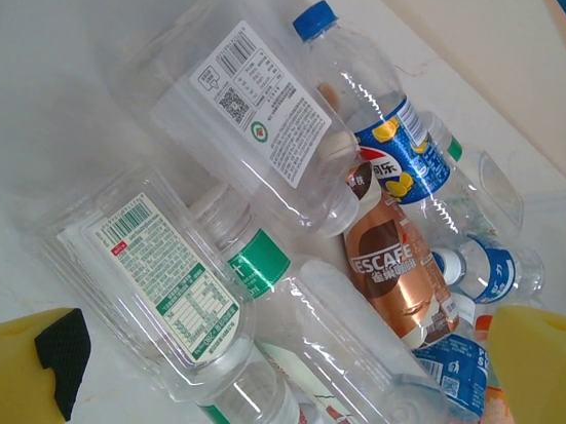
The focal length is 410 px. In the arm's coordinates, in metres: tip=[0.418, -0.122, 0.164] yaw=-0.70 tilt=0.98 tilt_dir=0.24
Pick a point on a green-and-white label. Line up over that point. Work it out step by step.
Green-and-white label: at (200, 313)
Where the gripper would land: (138, 315)
Offset right in the picture ≈ 0.026 m
Offset up in the picture ≈ 0.000 m
Picture right, in the arm's axes = (cos(yaw), sin(yaw)) = (cos(-0.70), sin(-0.70)) = (0.765, -0.644)
Picture up, in the arm's axes = (-sin(yaw), cos(yaw)) = (0.644, 0.765)
Move = offset right * picture right + offset up * picture up = 0.026 * (0.765, -0.644) + 0.000 * (0.644, 0.765) = (0.020, -0.017) m
New position = tip + move = (0.418, -0.122) + (0.020, -0.017) = (0.438, -0.139) m
Distance to move = sqrt(0.020^2 + (-0.017)^2) = 0.026 m
Lined up to begin with (within 0.02 m)? 0.026 >= 0.02, so no
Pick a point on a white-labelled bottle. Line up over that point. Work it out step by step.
White-labelled bottle: at (214, 85)
Where the gripper would land: (138, 315)
Offset right in the picture ≈ 0.030 m
Offset up in the picture ≈ 0.112 m
Picture right, in the arm's axes = (cos(yaw), sin(yaw)) = (cos(-0.70), sin(-0.70)) = (0.765, -0.644)
Picture up, in the arm's axes = (-sin(yaw), cos(yaw)) = (0.644, 0.765)
Move = offset right * picture right + offset up * picture up = 0.030 * (0.765, -0.644) + 0.112 * (0.644, 0.765) = (0.095, 0.066) m
New position = tip + move = (0.418, -0.122) + (0.095, 0.066) = (0.513, -0.056) m
Distance to move = sqrt(0.095^2 + 0.066^2) = 0.116 m
Lined up to begin with (within 0.02 m)? 0.116 >= 0.02, so no
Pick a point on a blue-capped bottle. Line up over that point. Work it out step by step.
Blue-capped bottle: at (353, 74)
Where the gripper would land: (138, 315)
Offset right in the picture ≈ 0.153 m
Offset up in the picture ≈ 0.166 m
Picture right, in the arm's axes = (cos(yaw), sin(yaw)) = (cos(-0.70), sin(-0.70)) = (0.765, -0.644)
Picture up, in the arm's axes = (-sin(yaw), cos(yaw)) = (0.644, 0.765)
Move = offset right * picture right + offset up * picture up = 0.153 * (0.765, -0.644) + 0.166 * (0.644, 0.765) = (0.224, 0.028) m
New position = tip + move = (0.418, -0.122) + (0.224, 0.028) = (0.642, -0.094) m
Distance to move = sqrt(0.224^2 + 0.028^2) = 0.226 m
Lined up to begin with (within 0.02 m)? 0.226 >= 0.02, so no
